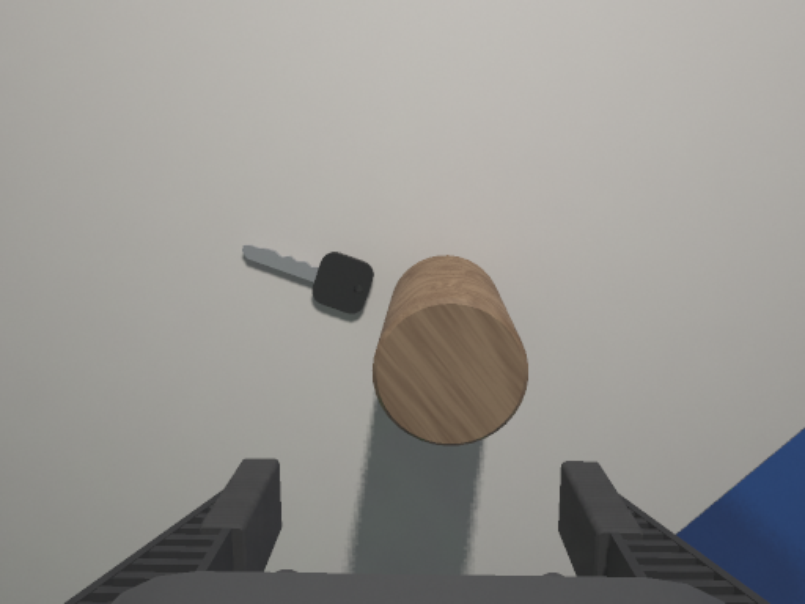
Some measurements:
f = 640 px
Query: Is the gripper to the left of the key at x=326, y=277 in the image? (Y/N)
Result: N
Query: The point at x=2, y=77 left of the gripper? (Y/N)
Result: Y
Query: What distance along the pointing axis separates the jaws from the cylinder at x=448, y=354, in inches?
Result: 2.2 in
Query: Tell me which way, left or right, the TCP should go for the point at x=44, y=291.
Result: left
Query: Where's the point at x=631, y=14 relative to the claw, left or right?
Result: right
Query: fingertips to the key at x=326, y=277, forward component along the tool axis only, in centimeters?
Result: 14.0 cm
